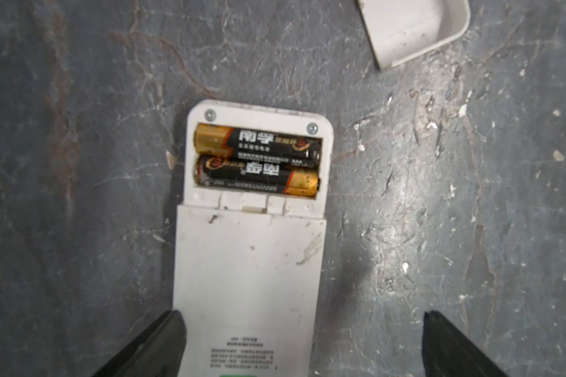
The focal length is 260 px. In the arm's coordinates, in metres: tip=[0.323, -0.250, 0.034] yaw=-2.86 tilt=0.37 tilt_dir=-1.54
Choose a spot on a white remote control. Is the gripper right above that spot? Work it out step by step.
White remote control: at (247, 277)
Going straight down, the gripper lands at: (297, 315)
Error right in the image: about -0.019 m
Error up in the image: about 0.016 m
Image right, in the arm's axes = (cos(yaw), sin(yaw)) = (cos(-2.86), sin(-2.86)) = (-0.961, -0.278)
Image up, in the arm's axes = (-sin(yaw), cos(yaw)) = (0.278, -0.961)
Move = error right * image right + error up * image up = -0.019 * (-0.961, -0.278) + 0.016 * (0.278, -0.961) = (0.023, -0.010) m
New position = tip + move = (0.323, -0.250) + (0.023, -0.010) = (0.346, -0.260) m
Length of the move = sqrt(0.023^2 + (-0.010)^2) = 0.025 m
Lined up (within 0.02 m)? 0.025 >= 0.02, so no
